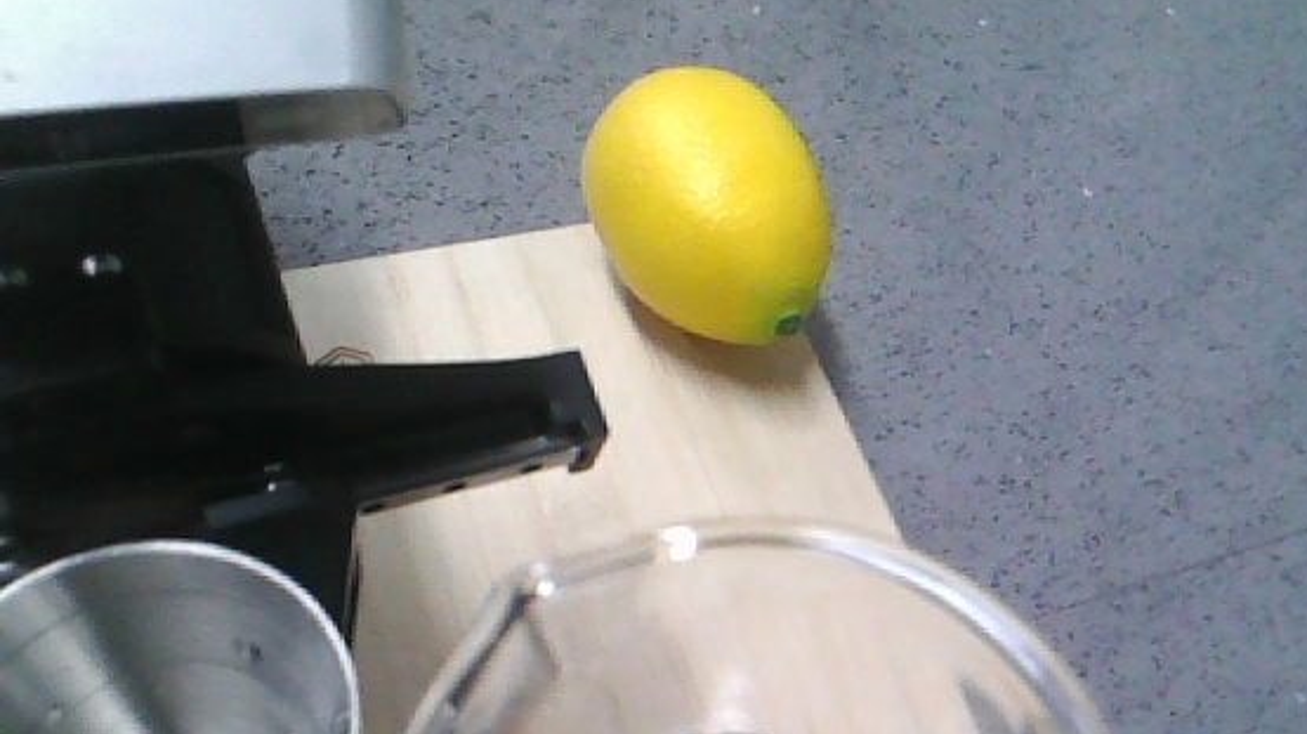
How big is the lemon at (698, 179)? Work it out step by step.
Actual span ≈ 7.9 cm
Edge pixels: (652, 74), (768, 338)
Span in the image = √((768 − 652)² + (338 − 74)²) = 288 px
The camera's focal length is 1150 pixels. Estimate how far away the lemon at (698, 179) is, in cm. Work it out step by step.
Distance from the camera = focal length × actual span / span in the image = 1150 × 7.9 / 288 = 31.5 cm
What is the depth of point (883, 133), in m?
0.444
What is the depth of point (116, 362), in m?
0.165
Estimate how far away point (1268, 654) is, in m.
0.365
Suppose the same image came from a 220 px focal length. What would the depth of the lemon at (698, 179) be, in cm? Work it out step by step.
Distance from the camera = focal length × actual span / span in the image = 220 × 7.9 / 288 = 6.0 cm
